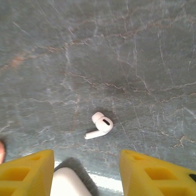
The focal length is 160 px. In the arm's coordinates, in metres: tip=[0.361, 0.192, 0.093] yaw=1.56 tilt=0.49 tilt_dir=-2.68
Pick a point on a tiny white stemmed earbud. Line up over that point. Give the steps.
Tiny white stemmed earbud: at (99, 125)
Where the gripper would land: (101, 132)
Error right in the image ≈ -0.002 m
Error up in the image ≈ 0.007 m
Image right, in the arm's axes = (cos(yaw), sin(yaw)) = (cos(1.56), sin(1.56)) = (0.011, 1.000)
Image up, in the arm's axes = (-sin(yaw), cos(yaw)) = (-1.000, 0.011)
Move = error right · image right + error up · image up = -0.002 · (0.011, 1.000) + 0.007 · (-1.000, 0.011) = (-0.007, -0.002) m
Target = tip + move = (0.361, 0.192) + (-0.007, -0.002) = (0.354, 0.190) m
Length of the move = √((-0.007)² + (-0.002)²) = 0.007 m
Lined up before moving (within 0.02 m)? 0.007 < 0.02, so yes
